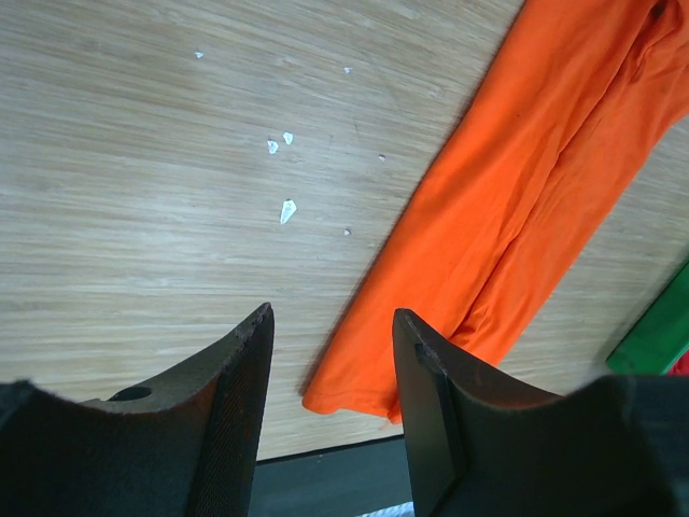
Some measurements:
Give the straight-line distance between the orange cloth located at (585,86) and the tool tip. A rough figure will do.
Approx. 29 cm.
